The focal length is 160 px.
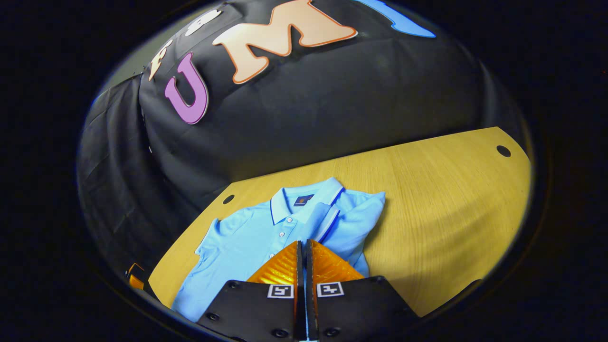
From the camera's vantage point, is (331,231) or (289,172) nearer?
(331,231)

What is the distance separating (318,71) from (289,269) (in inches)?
15.34

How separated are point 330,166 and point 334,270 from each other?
0.330 m

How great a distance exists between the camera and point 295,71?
10.93 inches

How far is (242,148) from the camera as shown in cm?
45.2

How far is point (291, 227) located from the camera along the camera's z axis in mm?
247

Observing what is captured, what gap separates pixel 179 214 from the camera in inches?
24.15

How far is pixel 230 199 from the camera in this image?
18.21 inches

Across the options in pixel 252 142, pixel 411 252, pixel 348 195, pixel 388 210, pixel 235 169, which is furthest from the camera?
pixel 235 169

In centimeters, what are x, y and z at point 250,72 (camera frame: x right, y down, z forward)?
(-14.2, -30.5, 29.1)

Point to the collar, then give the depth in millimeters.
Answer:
(304,197), 320 millimeters

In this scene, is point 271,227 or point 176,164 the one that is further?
point 176,164

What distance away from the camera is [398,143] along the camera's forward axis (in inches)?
13.22

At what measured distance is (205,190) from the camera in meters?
0.607

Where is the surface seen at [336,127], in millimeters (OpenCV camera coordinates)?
(78, -134, 352)

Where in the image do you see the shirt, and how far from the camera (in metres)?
(247, 237), 0.265 metres

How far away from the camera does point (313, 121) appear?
0.356 meters

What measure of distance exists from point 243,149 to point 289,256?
0.428 meters

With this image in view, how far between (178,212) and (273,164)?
2.289 feet
